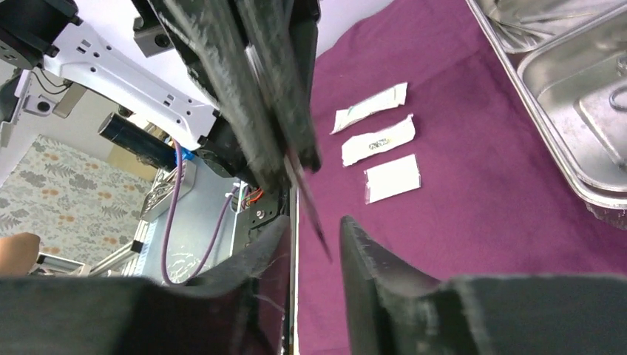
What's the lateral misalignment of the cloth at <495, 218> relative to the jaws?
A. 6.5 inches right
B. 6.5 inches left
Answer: A
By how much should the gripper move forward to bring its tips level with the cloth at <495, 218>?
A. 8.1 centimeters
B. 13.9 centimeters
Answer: A
